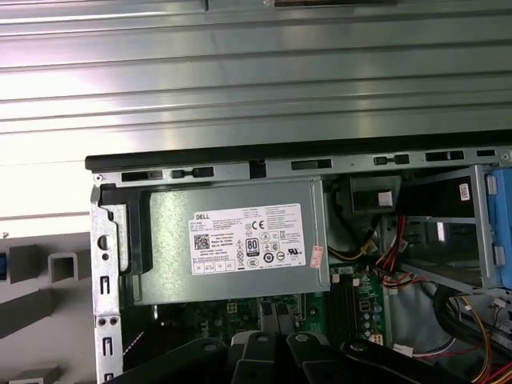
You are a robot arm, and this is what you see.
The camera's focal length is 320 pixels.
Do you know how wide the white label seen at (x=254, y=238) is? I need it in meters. around 0.042 meters
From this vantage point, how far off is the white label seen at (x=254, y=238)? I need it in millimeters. around 216 millimeters
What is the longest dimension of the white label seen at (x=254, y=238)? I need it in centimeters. around 7.7 centimeters
